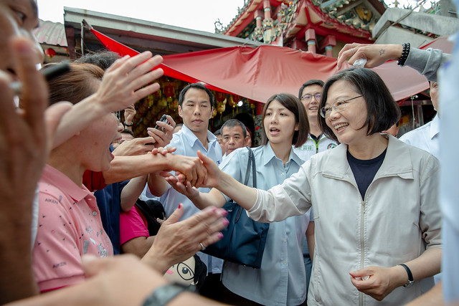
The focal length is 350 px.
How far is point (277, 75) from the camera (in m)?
2.605
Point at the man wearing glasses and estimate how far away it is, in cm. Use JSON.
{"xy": [313, 112], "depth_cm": 188.3}
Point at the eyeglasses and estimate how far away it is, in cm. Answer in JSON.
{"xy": [336, 107], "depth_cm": 113.8}
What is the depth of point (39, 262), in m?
0.683
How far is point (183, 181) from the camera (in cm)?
116.0
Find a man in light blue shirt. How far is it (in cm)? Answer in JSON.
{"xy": [190, 145], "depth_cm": 177.0}
